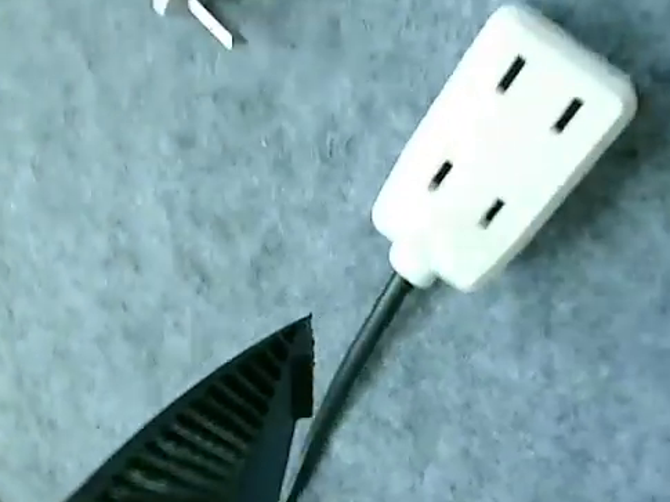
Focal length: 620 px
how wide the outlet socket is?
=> 30mm
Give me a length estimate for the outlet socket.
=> 57mm
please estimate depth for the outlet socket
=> 114mm
